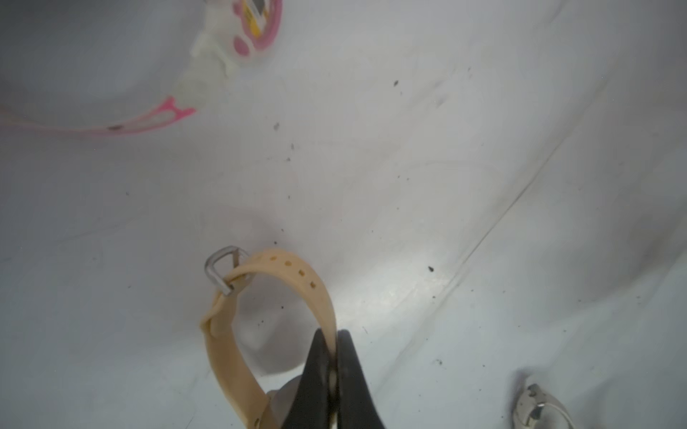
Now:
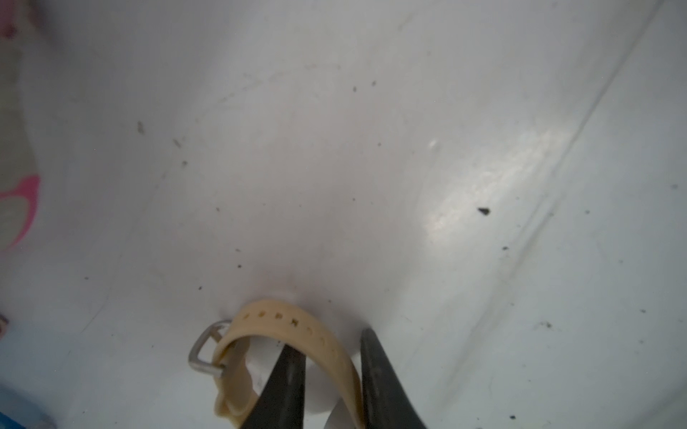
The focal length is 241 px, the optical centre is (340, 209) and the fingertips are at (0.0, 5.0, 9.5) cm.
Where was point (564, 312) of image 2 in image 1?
[451, 355]
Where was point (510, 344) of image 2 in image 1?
[416, 373]
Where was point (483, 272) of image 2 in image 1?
[418, 310]
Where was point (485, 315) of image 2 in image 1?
[410, 343]
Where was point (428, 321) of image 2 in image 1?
[376, 337]
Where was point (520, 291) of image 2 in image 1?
[433, 331]
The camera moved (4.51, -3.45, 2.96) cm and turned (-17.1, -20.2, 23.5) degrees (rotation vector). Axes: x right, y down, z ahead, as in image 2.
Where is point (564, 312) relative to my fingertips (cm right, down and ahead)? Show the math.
In image 1: (451, 355)
Lens distortion: small
With the camera's turn undone = (451, 355) rotated by (17.1, 20.2, -23.5) degrees = (606, 217)
Shift in y = 217 - 312 = -95 px
Pixels from centre = 217 - 209 = 8 px
Depth = (focal length × move down - pixels from centre × move ahead) / shift = (241 × (-3.45) - 8 × 2.96) / (-95) = (-831.45 - 23.68) / (-95) = -855.13 / (-95) = 9.0 cm
Right of the camera ≈ 8.4 cm
Down from the camera ≈ 3.6 cm
From the fingertips = (right, down, depth) - fingertips = (8.4, 3.6, 9.0) - (0.0, 5.0, 9.5) = (8.4, -1.4, -0.5) cm
Between the fingers? no
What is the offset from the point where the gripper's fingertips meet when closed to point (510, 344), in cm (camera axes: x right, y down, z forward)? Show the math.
In image 1: (416, 373)
Lens distortion: small
With the camera's turn undone = (416, 373) rotated by (17.1, 20.2, -23.5) degrees = (560, 246)
Shift in y = 246 - 344 = -98 px
Pixels from centre = 246 - 209 = 37 px
Depth = (focal length × move down - pixels from centre × move ahead) / shift = (241 × (-3.45) - 37 × 2.96) / (-98) = (-831.45 - 109.52) / (-98) = -940.97 / (-98) = 9.6 cm
Right of the camera ≈ 6.8 cm
Down from the camera ≈ 5.1 cm
From the fingertips = (right, down, depth) - fingertips = (6.8, 5.1, 9.6) - (0.0, 5.0, 9.5) = (6.8, 0.1, 0.1) cm
Between the fingers? no
